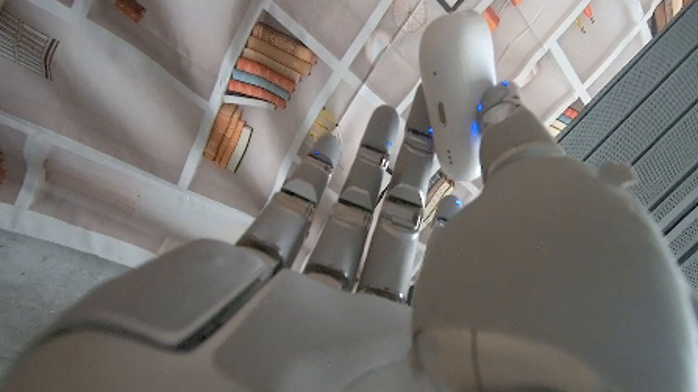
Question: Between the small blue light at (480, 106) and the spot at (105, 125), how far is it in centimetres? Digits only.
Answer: 69.8

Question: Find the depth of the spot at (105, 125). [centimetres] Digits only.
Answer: 66.3

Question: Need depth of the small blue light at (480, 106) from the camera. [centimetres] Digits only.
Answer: 12.7

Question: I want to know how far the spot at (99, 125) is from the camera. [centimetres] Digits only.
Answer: 66.2

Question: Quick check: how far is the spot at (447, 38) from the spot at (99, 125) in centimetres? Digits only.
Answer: 69.2

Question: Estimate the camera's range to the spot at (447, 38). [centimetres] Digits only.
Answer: 12.7

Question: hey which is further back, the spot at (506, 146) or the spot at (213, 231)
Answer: spot at (213, 231)

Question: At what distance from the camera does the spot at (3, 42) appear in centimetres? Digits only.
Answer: 59.9

